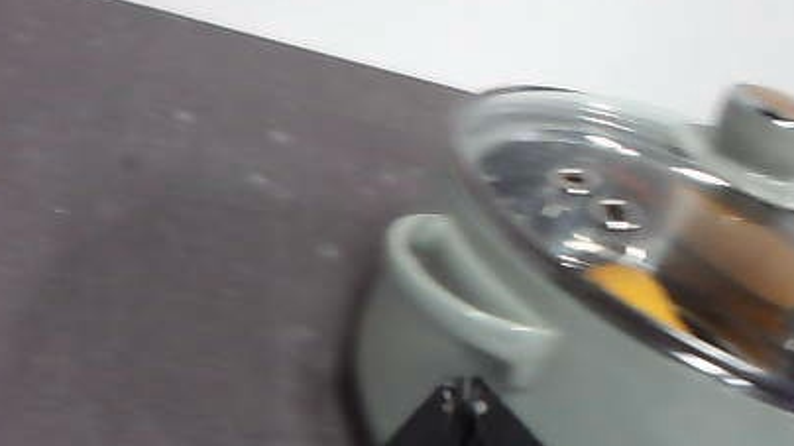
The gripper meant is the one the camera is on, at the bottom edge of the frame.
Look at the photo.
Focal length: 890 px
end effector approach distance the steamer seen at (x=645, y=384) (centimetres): 14
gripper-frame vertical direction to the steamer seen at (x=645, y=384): down
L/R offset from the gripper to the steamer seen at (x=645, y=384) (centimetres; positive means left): -6
